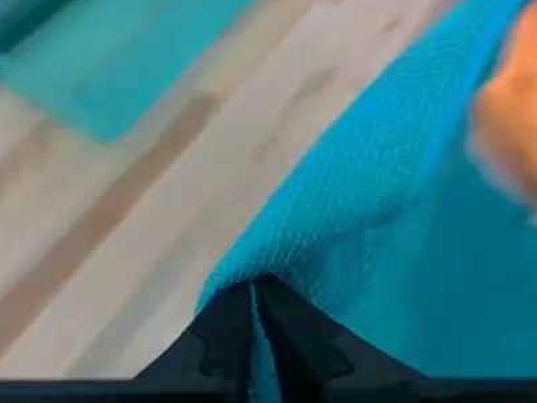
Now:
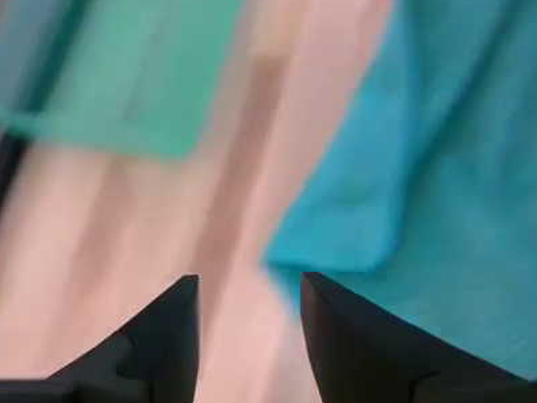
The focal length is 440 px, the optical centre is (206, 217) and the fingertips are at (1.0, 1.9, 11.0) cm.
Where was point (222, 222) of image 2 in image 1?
[108, 210]
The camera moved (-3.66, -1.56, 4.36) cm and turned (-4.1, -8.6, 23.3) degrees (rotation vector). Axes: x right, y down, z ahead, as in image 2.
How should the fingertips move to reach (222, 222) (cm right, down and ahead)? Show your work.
Match in image 1: (108, 210)
Lens distortion: small
Corrected for the turn = (108, 210) rotated by (4.1, 8.6, -23.3) degrees = (173, 205)
Parallax in x = 173 - 222 = -49 px
Pixels from centre = 173 - 206 = -33 px
Depth = (focal length * move right - pixels from centre * move ahead) / parallax = (440 * (-3.66) - (-33) * 4.36) / (-49) = (-1610.4 - (-143.88)) / (-49) = -1466.52 / (-49) = 29.9 cm
Right of the camera = (x - centre x) * depth / focal length = (222 - 206) * 29.9 / 440 = 1.1 cm
Down from the camera = (y - centre y) * depth / focal length = (222 - 217) * 29.9 / 440 = 0.3 cm
From the fingertips = (right, down, depth) - fingertips = (1.1, 0.3, 29.9) - (1.0, 1.9, 11.0) = (0.1, -1.6, 18.9) cm
Between the fingers? no
